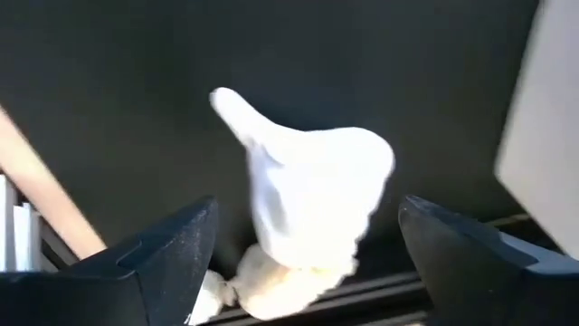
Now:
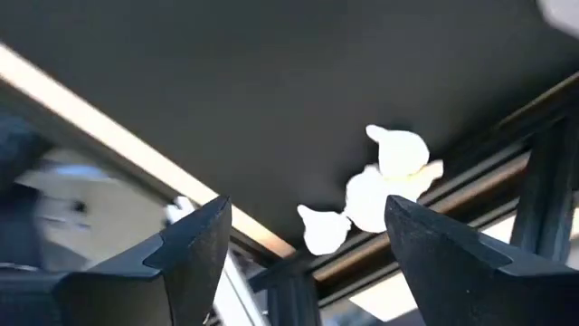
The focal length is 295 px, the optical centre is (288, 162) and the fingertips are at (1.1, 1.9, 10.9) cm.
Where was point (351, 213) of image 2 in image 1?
[242, 289]
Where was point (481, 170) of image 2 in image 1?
[391, 282]
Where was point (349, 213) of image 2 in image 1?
[238, 286]
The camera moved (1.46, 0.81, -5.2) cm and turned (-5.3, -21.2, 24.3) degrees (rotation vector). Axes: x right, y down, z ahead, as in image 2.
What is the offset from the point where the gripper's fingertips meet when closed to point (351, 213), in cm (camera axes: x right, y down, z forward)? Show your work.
Match in image 1: (242, 289)
Lens distortion: small
Corrected for the turn = (242, 289) rotated by (5.3, 21.2, -24.3) degrees = (401, 247)
Shift in x = 401 - 351 = 50 px
Pixels from centre = 401 - 288 = 113 px
Depth = (focal length * move right - pixels from centre * move ahead) / shift = (295 * 1.46 - 113 * (-5.2)) / 50 = (430.7 - (-587.6)) / 50 = 1018.3 / 50 = 20.4 cm
Right of the camera = (x - centre x) * depth / focal length = (351 - 288) * 20.4 / 295 = 4.4 cm
Down from the camera = (y - centre y) * depth / focal length = (213 - 162) * 20.4 / 295 = 3.5 cm
From the fingertips = (right, down, depth) - fingertips = (4.4, 3.5, 20.4) - (1.1, 1.9, 10.9) = (3.3, 1.6, 9.5) cm
Is that point where the fingertips would close? no
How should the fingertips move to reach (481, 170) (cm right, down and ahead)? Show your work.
Match in image 1: (391, 282)
Lens distortion: small
Corrected for the turn = (391, 282) rotated by (5.3, 21.2, -24.3) degrees = (580, 188)
Shift in x = 580 - 481 = 99 px
Pixels from centre = 580 - 288 = 292 px
Depth = (focal length * move right - pixels from centre * move ahead) / shift = (295 * 1.46 - 292 * (-5.2)) / 99 = (430.7 - (-1518.4)) / 99 = 1949.1 / 99 = 19.7 cm
Right of the camera = (x - centre x) * depth / focal length = (481 - 288) * 19.7 / 295 = 12.9 cm
Down from the camera = (y - centre y) * depth / focal length = (170 - 162) * 19.7 / 295 = 0.5 cm
From the fingertips = (right, down, depth) - fingertips = (12.9, 0.5, 19.7) - (1.1, 1.9, 10.9) = (11.8, -1.4, 8.8) cm
Is that point where the fingertips would close? no
